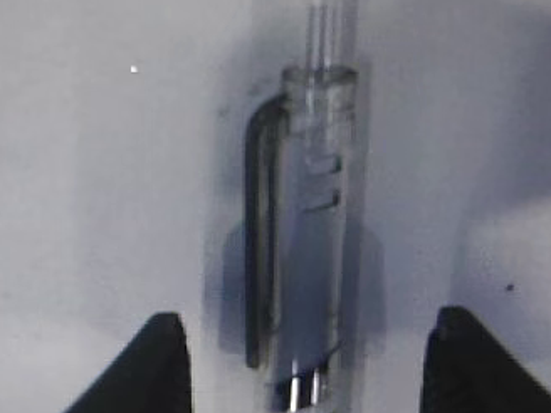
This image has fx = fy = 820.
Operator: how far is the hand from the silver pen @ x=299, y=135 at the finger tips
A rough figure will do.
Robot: Approximately 3 cm.
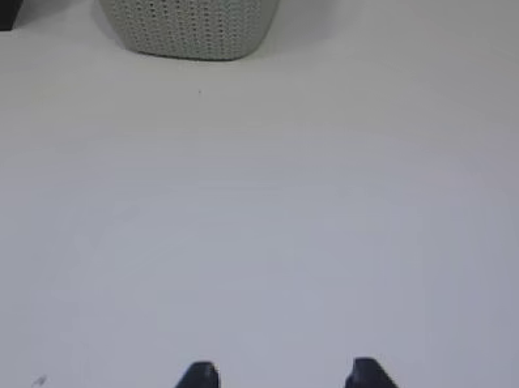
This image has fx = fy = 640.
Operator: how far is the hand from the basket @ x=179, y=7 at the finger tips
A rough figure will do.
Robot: Approximately 43 cm.
